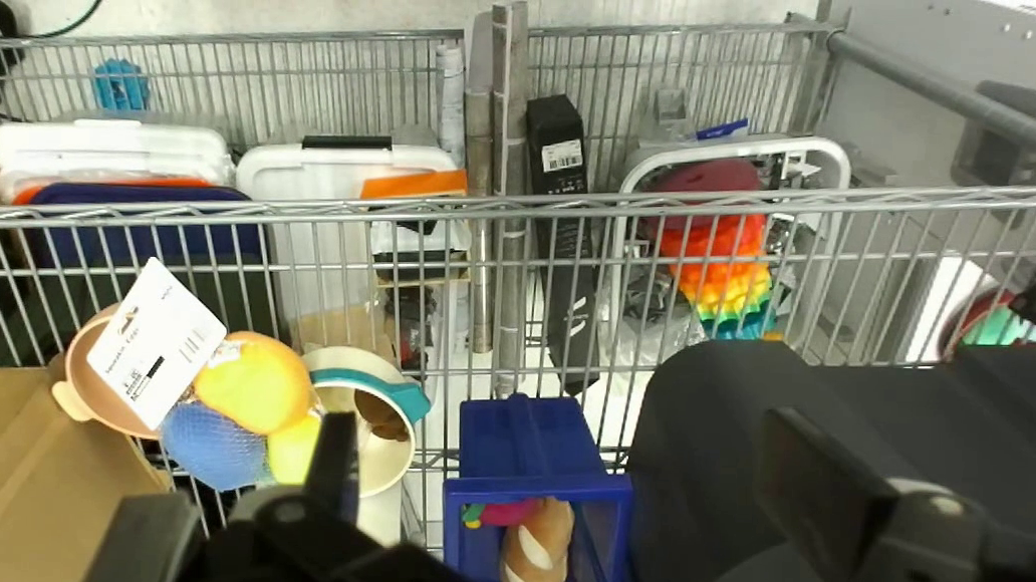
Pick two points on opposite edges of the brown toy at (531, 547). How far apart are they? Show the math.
Actual size ~ 5.7 cm
Opposite edges: (503, 544), (566, 552)
Size in the image = sqrt((566 - 503)**2 + (552 - 544)**2) = 64 px
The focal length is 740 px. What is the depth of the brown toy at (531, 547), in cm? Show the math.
Distance = focal length * actual size / size in the image = 740 * 5.7 / 64 = 65.9 cm
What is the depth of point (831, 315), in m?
1.048
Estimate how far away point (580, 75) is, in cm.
105.9
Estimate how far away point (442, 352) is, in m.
1.089
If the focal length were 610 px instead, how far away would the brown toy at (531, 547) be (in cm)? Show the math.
Distance = focal length * actual size / size in the image = 610 * 5.7 / 64 = 54.3 cm
